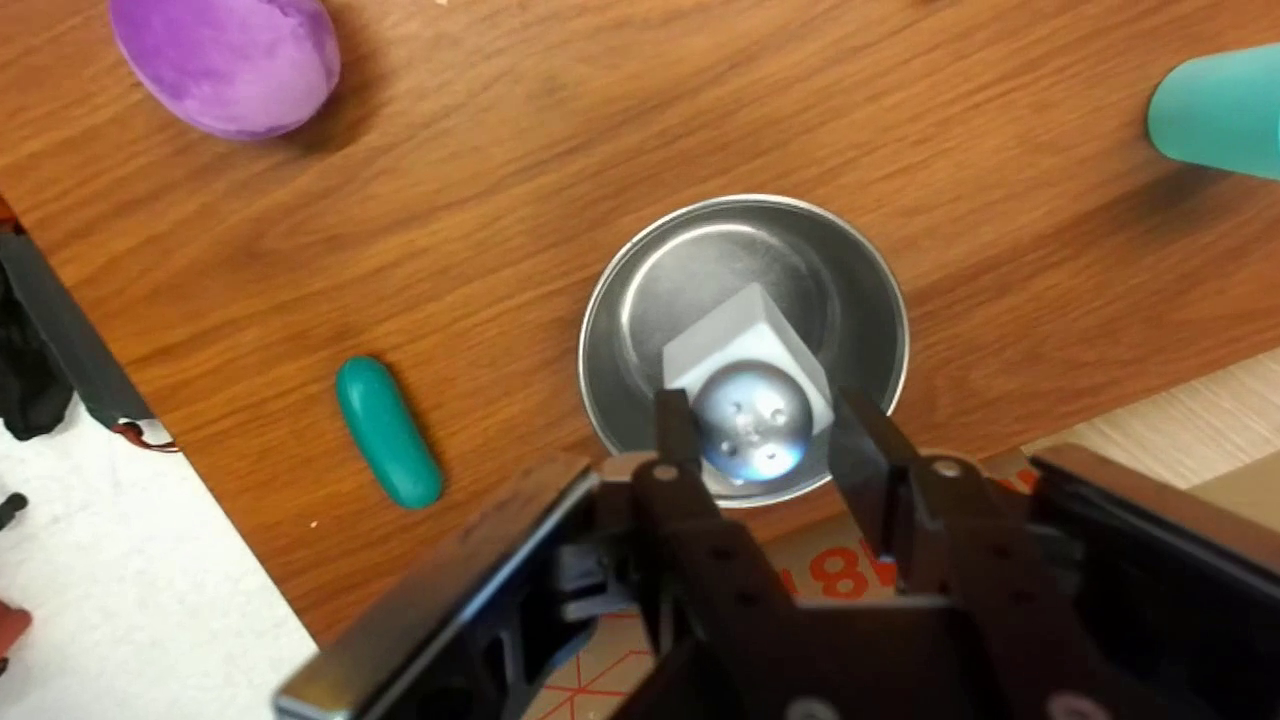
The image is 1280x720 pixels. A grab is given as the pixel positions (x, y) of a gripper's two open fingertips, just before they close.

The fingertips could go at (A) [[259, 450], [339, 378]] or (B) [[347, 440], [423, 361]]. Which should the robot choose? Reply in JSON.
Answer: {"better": "B", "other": "finger_hits_object"}

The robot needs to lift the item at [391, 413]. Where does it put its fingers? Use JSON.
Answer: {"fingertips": [[347, 440], [444, 408]]}

